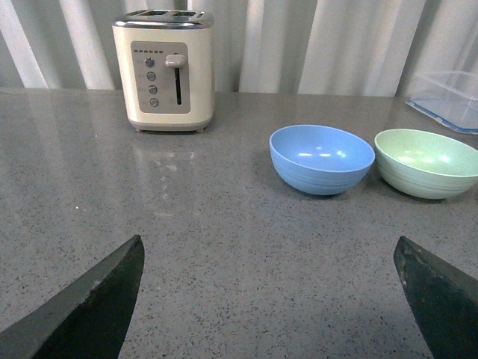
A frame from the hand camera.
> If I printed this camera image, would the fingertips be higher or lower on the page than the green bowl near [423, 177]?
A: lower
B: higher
A: lower
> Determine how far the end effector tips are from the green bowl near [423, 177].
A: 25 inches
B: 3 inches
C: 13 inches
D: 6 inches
C: 13 inches
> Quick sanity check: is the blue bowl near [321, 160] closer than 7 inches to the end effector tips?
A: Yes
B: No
B: No
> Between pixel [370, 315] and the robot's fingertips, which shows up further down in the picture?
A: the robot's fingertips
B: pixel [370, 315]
B: pixel [370, 315]
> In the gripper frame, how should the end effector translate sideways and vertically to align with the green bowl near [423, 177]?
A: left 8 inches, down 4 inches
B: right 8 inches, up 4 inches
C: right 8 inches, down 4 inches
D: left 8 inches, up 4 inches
C: right 8 inches, down 4 inches
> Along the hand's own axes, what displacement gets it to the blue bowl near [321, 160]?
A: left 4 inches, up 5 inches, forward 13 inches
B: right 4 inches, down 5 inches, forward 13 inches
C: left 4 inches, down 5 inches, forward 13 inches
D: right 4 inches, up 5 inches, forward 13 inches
B: right 4 inches, down 5 inches, forward 13 inches
